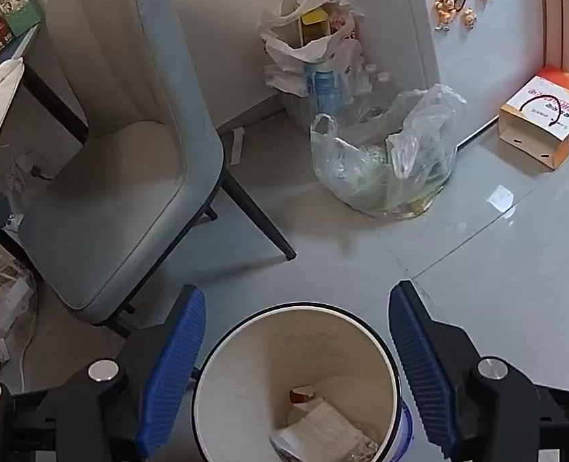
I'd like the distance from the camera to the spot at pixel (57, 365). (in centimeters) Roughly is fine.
110 centimeters
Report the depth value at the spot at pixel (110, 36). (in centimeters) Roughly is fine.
72 centimeters
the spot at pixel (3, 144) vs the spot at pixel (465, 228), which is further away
The spot at pixel (3, 144)
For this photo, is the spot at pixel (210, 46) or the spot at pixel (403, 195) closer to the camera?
The spot at pixel (403, 195)
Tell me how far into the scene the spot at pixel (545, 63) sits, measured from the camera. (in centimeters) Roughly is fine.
97 centimeters
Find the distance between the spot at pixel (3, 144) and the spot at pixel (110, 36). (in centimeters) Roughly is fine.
70 centimeters
